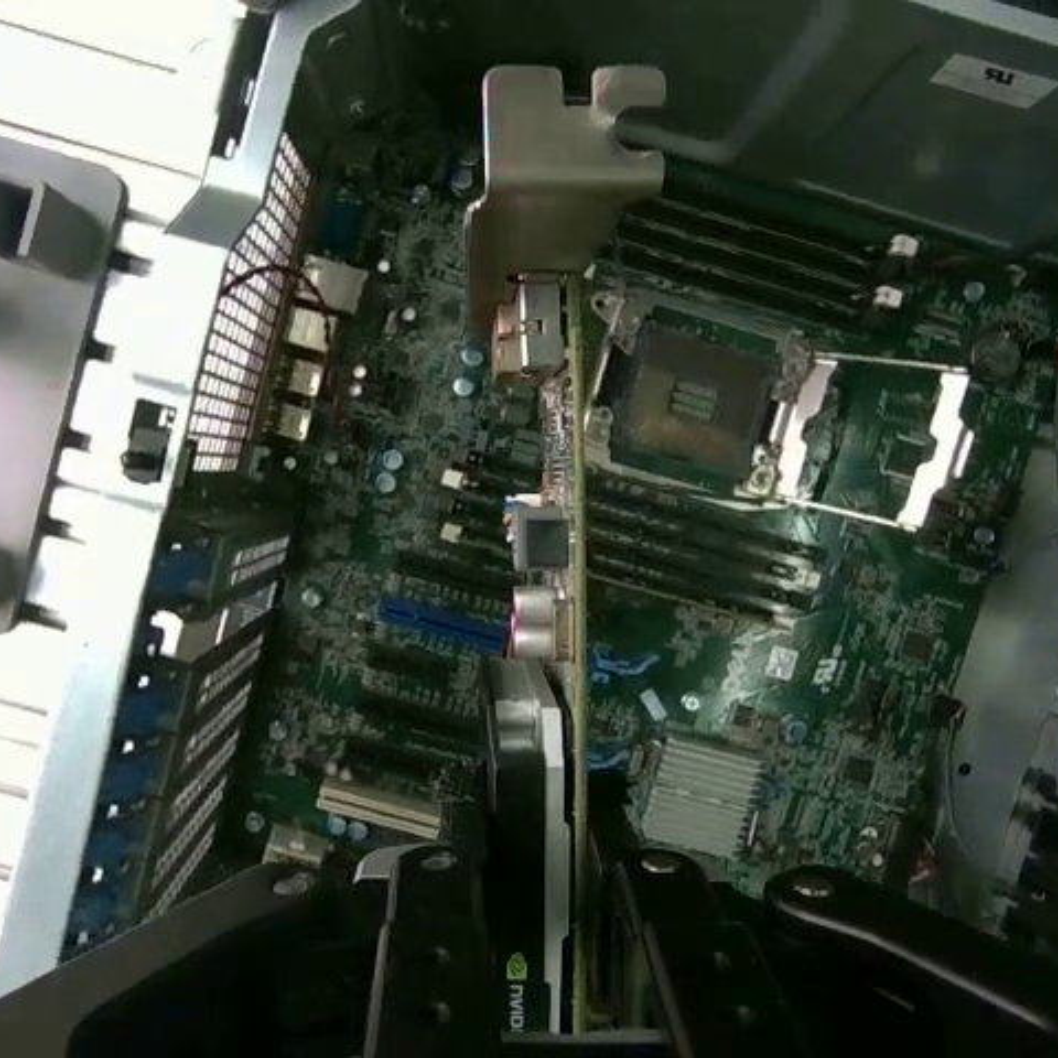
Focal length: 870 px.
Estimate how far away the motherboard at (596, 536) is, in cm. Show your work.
True size ≈ 29.6 cm
Endpoints: (272, 484), (979, 598)
Size in pixels = √((979 - 272)² + (598 - 484)²) = 716 px
Distance = focal length · true size / size in pixels = 870 · 29.6 / 716 = 36.0 cm
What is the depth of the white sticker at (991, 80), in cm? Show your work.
True size ≈ 3.0 cm
Endpoints: (941, 66), (1045, 96)
Size in pixels = √((1045 - 941)² + (96 - 66)²) = 108 px
Distance = focal length · true size / size in pixels = 870 · 3.0 / 108 = 24.2 cm
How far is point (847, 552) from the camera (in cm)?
35.9
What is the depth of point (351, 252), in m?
0.346
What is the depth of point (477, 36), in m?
0.295
